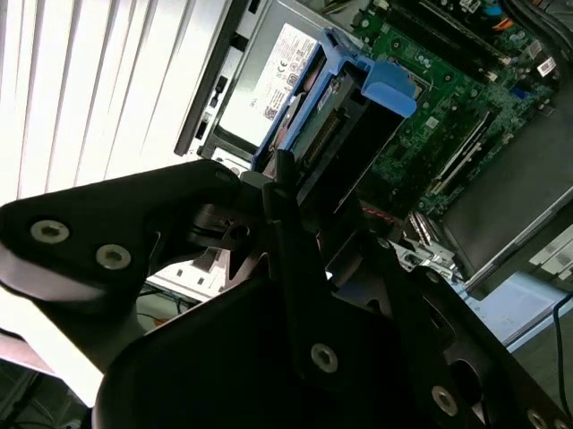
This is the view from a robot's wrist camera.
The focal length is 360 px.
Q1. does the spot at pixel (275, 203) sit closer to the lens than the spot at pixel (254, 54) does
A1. Yes

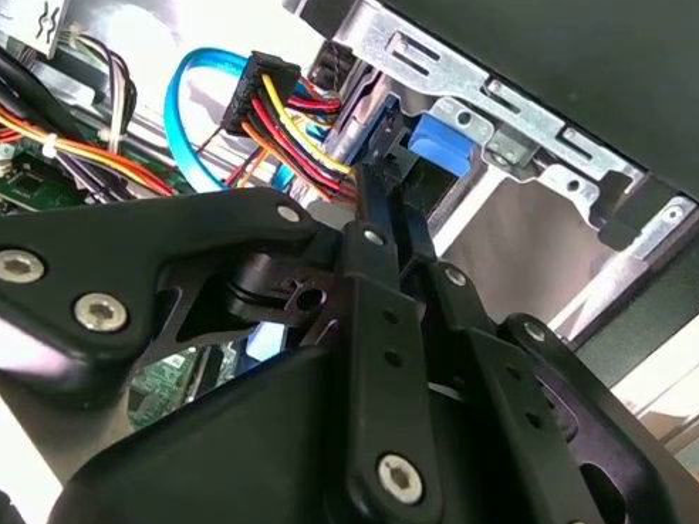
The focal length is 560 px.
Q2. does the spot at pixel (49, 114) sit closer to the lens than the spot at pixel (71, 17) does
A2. Yes

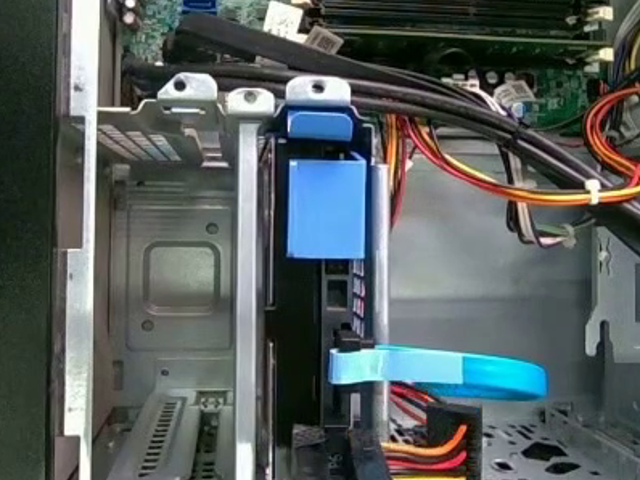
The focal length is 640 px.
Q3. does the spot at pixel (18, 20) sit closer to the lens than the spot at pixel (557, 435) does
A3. Yes

